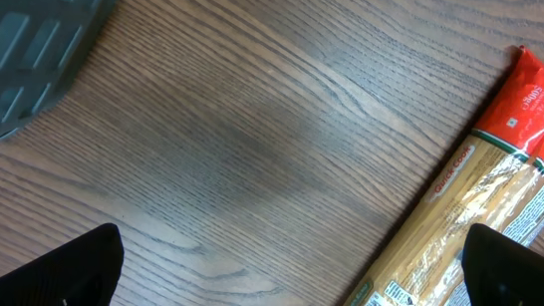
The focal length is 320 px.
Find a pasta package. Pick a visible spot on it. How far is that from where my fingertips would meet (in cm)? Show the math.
Where the fingertips would meet: at (285, 242), depth ≈ 9.5 cm
Pasta package: at (516, 169), depth ≈ 21.8 cm
Forward = object depth - fingertip depth = 21.8 - 9.5 = 12.3 cm
Right of the fingertips ≈ 15.6 cm
Down from the fingertips ≈ -0.5 cm
Total distance = √(forward² + right² + down²) = √(12.3² + 15.6² + (-0.5)²) = 19.9 cm
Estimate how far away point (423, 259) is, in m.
0.225
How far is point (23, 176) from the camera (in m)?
0.228
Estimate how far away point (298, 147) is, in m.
0.236
